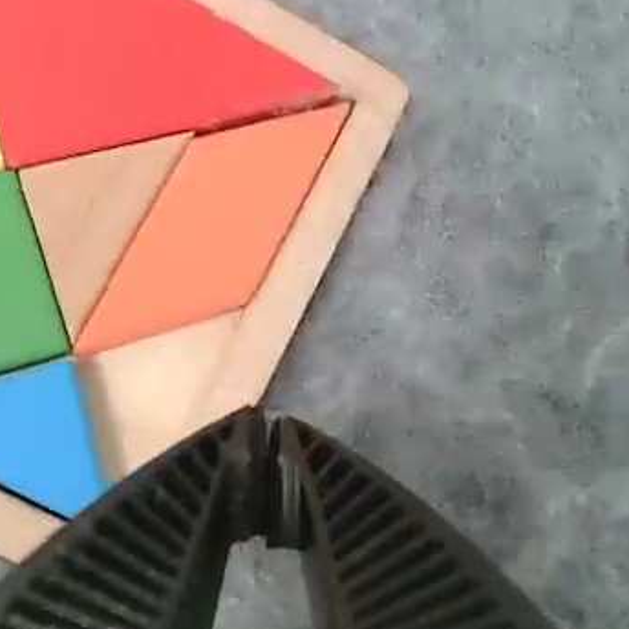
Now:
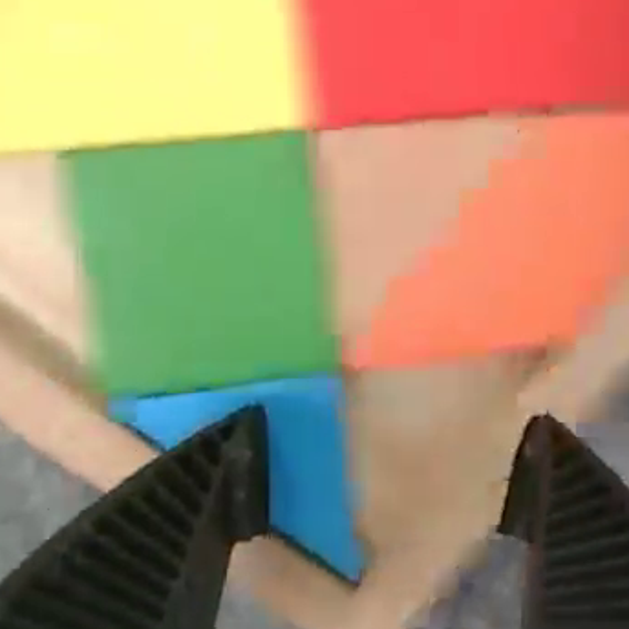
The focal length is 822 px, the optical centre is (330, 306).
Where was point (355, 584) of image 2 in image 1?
hidden
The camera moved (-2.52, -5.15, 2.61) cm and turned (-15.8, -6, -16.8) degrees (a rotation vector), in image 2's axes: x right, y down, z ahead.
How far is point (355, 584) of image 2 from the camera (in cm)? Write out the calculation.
Same point in image 1: hidden, so can't triangulate
Depth ≈ 13.4 cm
